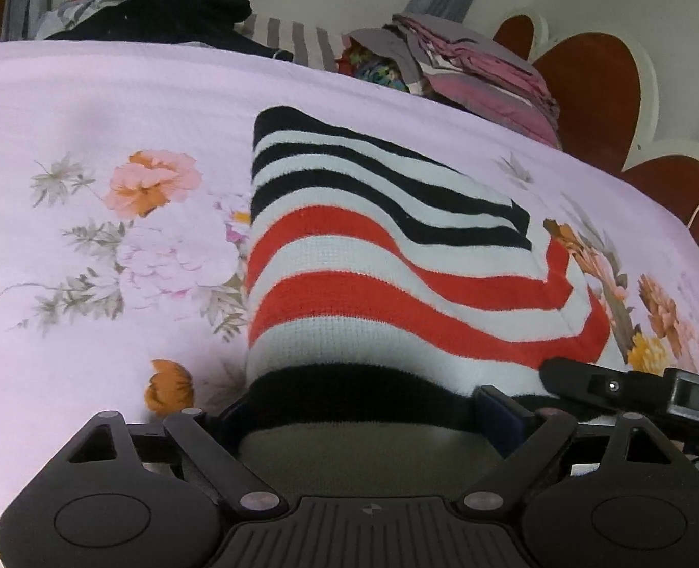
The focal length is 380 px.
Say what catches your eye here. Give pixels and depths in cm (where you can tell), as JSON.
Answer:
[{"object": "folded knit garment", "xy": [372, 263]}, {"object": "pink floral bedsheet", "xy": [92, 115], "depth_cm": 22.2}]

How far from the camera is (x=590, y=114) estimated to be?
99.0 cm

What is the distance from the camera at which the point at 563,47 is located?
1059mm

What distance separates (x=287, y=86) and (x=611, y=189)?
19.80 inches

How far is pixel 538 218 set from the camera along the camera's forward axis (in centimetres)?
34.7

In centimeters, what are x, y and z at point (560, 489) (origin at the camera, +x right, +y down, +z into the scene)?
(3.9, 3.8, 5.5)

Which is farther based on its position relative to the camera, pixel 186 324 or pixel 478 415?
pixel 186 324

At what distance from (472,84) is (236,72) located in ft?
2.18

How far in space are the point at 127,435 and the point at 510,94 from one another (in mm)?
1023

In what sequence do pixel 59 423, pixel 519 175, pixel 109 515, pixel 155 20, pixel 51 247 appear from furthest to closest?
pixel 155 20 → pixel 519 175 → pixel 51 247 → pixel 59 423 → pixel 109 515

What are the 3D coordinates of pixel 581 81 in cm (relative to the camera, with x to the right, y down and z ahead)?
(78.5, -71.9, 100.6)

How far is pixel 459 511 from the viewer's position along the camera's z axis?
2.25 inches

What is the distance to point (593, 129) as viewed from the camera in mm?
982

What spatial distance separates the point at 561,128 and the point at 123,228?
1.36 m

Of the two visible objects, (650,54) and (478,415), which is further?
(650,54)

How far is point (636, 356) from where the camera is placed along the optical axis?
283 mm

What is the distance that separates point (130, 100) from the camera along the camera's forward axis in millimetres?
245

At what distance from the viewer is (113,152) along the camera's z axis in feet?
0.68
